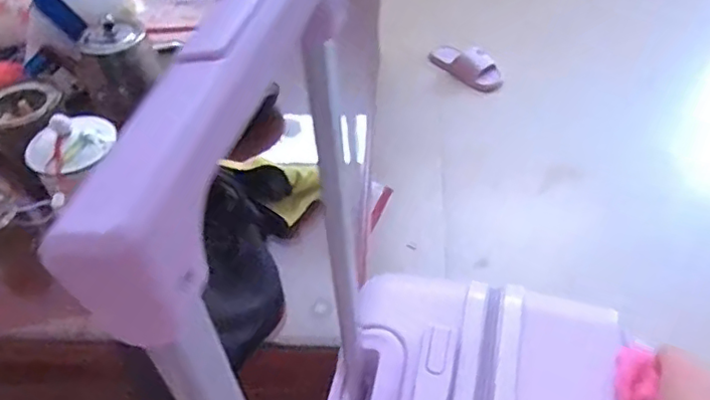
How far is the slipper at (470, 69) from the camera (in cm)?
156.9
